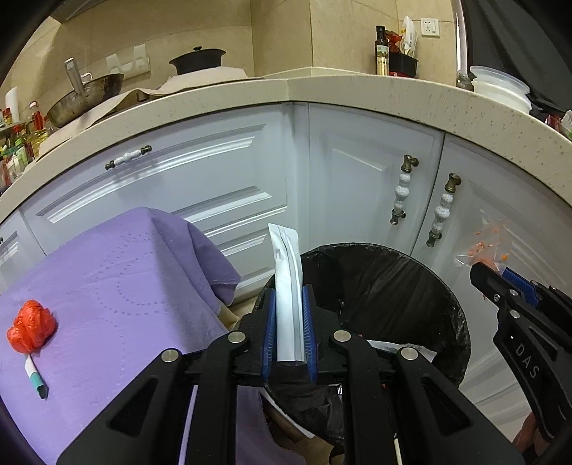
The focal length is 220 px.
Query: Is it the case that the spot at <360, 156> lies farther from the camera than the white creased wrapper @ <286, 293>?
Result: yes
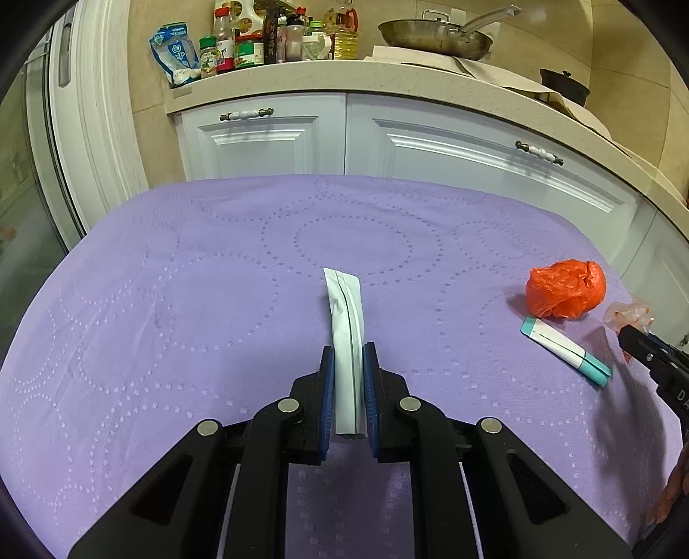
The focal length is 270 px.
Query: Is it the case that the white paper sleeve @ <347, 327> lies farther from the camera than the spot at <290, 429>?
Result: yes
